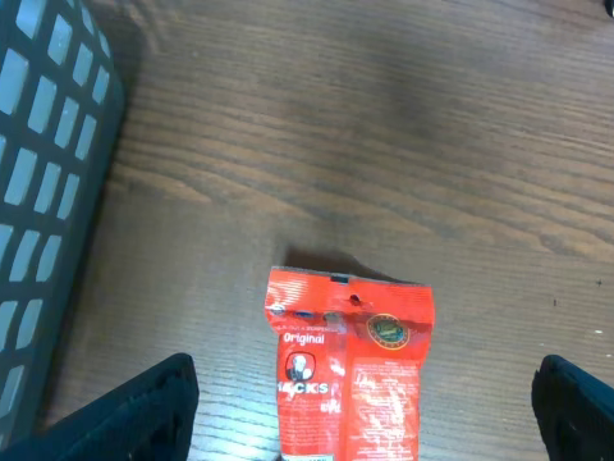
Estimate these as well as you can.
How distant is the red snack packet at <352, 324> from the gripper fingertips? 16.2 centimetres
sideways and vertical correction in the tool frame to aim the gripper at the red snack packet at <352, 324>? 0.6 centimetres left, 9.2 centimetres down
